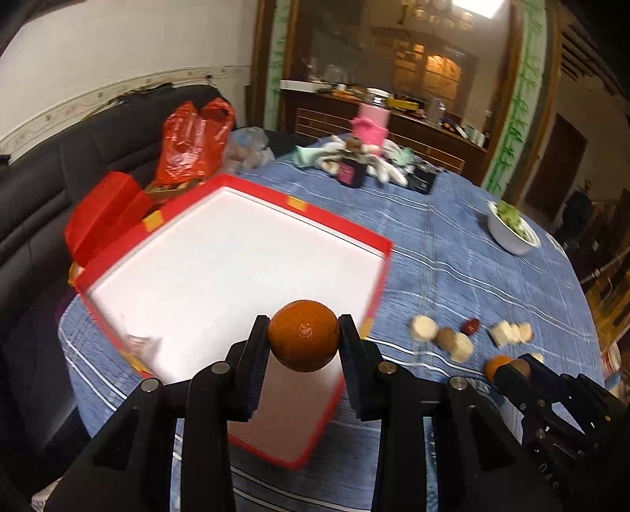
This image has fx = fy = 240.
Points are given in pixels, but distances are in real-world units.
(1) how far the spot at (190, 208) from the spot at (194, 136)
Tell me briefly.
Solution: About 0.611m apart.
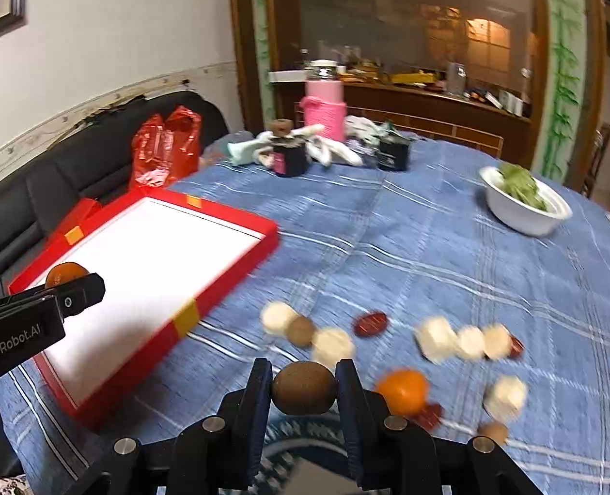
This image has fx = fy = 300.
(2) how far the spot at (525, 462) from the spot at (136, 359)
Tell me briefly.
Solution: About 0.290m apart.
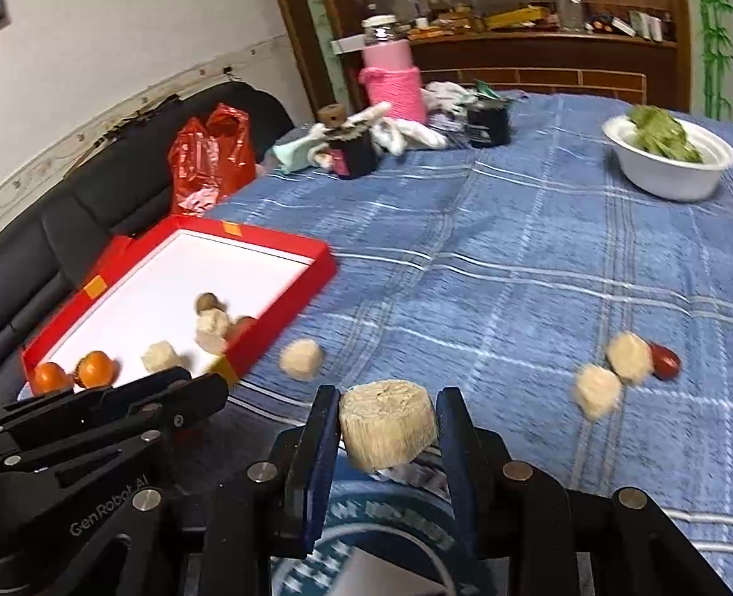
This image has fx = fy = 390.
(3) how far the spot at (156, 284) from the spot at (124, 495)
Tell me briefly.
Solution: About 0.344m apart.
